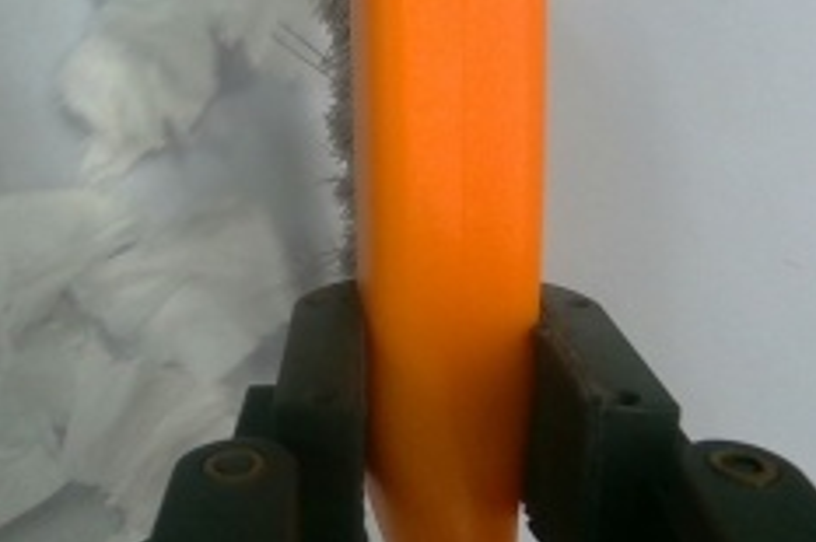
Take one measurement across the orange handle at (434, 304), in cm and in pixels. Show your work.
Real size ≈ 2.1 cm
Edges: (365, 304), (537, 304)
Size in the image = 537 - 365 = 172 px
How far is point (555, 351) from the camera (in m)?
0.087
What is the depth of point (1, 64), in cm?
18.7
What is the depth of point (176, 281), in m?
0.190
